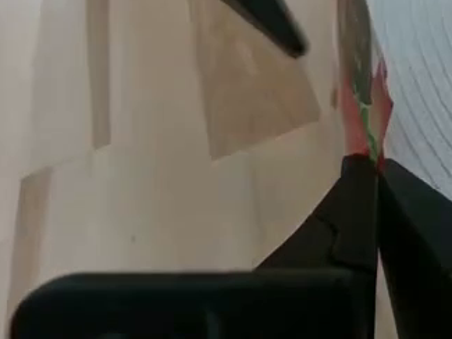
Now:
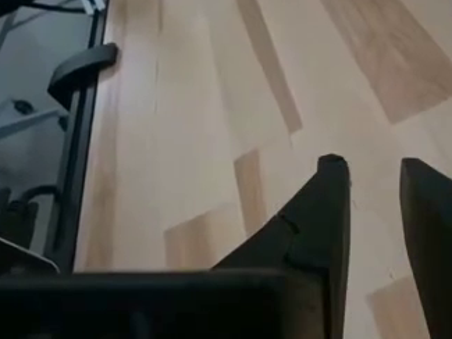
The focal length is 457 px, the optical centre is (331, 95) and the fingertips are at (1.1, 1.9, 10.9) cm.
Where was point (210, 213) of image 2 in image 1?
out of view
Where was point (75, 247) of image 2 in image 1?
out of view
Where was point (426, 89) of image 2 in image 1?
[266, 112]
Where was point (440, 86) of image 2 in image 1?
[285, 113]
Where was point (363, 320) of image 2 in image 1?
out of view
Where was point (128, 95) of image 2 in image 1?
out of view
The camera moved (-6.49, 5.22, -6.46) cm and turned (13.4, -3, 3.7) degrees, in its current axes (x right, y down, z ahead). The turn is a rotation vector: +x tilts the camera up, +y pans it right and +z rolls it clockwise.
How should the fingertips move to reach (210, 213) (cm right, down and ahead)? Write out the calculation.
Same point in image 1: out of view, so can't triangulate
Depth by eye: about 23.0 cm
Right of the camera = (x - centre x) * depth / focal length = (210 - 331) * 23.0 / 457 = -6.1 cm
Down from the camera = (y - centre y) * depth / focal length = (213 - 95) * 23.0 / 457 = 5.9 cm
Offset = (right, down, depth) - fingertips = (-6.1, 5.9, 23.0) - (1.1, 1.9, 10.9) = (-7.2, 4.0, 12.1) cm
Between the fingers? no
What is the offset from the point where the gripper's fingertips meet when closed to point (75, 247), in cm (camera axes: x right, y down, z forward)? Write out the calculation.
Same point in image 1: out of view, so can't triangulate
Depth by eye: about 24.4 cm
Right of the camera: about -13.8 cm
Down from the camera: about 8.2 cm
Offset = (right, down, depth) - fingertips = (-13.8, 8.2, 24.4) - (1.1, 1.9, 10.9) = (-14.9, 6.3, 13.5) cm
Between the fingers? no
